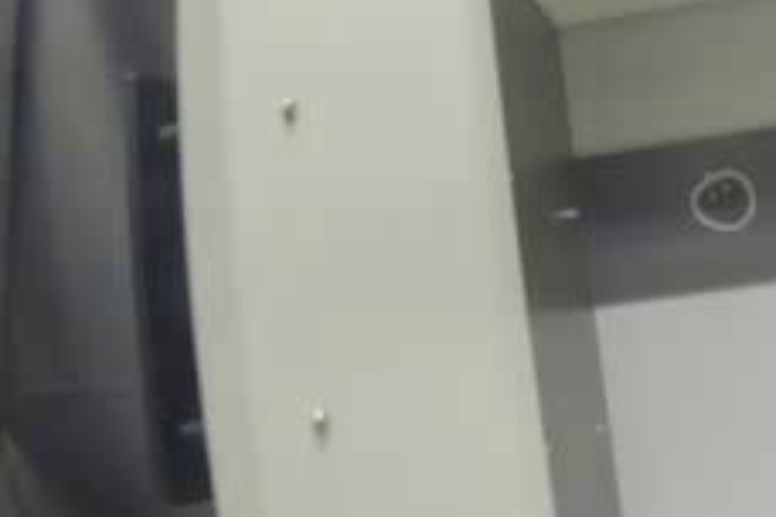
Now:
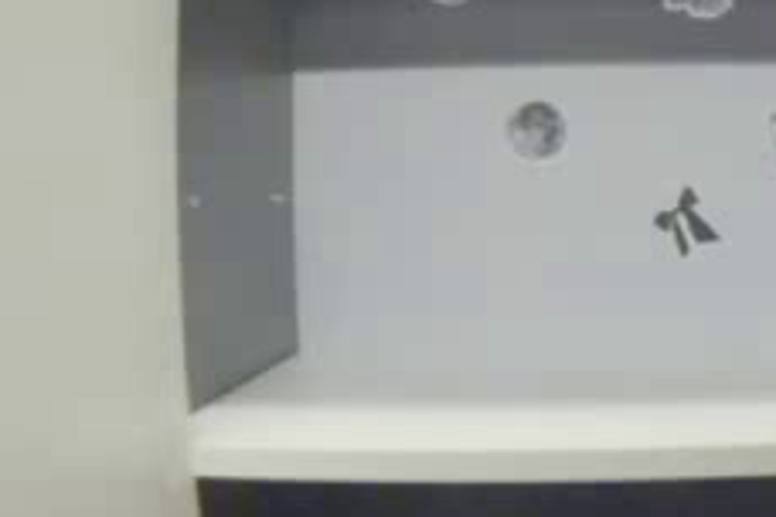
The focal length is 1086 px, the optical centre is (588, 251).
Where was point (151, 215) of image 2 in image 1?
[530, 465]
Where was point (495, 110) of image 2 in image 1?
out of view
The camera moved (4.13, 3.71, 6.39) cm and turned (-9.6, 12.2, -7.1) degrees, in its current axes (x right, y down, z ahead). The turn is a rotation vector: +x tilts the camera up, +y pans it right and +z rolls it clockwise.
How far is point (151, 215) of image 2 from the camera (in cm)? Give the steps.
In image 1: (530, 465)
Lens distortion: too large to triangulate
Estimated depth ≈ 43.3 cm
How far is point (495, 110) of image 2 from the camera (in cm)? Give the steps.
In image 1: out of view, so can't triangulate
Estimated depth ≈ 72.1 cm
